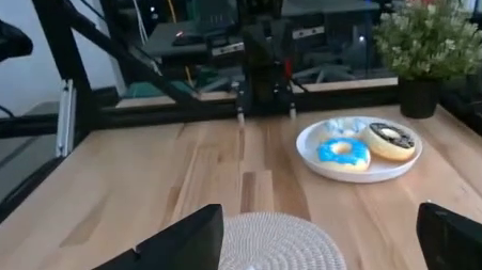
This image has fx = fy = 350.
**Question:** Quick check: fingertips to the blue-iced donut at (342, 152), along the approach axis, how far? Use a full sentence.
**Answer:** Projected onto the approach axis, the distance from the fingertips to the blue-iced donut at (342, 152) comes to 38.3 cm.

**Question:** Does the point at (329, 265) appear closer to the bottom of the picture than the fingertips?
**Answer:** Yes.

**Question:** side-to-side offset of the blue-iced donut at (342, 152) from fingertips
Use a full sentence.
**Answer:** The side offset from the fingertips to the blue-iced donut at (342, 152) works out to 6.1 cm to the right.

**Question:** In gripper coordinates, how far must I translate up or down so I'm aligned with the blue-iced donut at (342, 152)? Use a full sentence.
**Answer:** The up/down move of the end effector in its own frame that lines it up with the blue-iced donut at (342, 152) is 11.4 cm down.

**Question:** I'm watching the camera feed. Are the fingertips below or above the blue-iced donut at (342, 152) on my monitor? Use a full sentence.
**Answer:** The fingertips appear below the blue-iced donut at (342, 152) in the photo.

